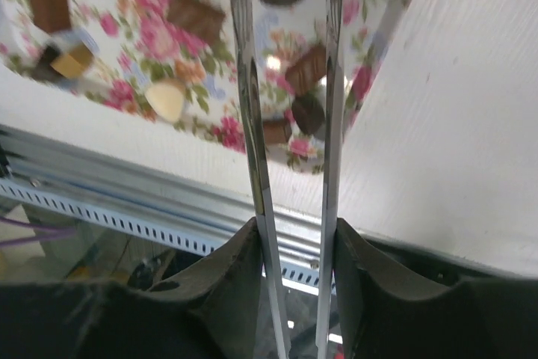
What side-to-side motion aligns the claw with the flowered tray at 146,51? left: 0.121 metres
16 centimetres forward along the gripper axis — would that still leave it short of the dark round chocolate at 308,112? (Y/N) N
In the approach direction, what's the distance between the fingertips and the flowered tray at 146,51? 0.159 metres
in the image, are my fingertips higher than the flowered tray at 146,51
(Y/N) N
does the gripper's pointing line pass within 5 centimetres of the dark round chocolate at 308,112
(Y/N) Y
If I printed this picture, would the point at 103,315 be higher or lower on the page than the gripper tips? lower
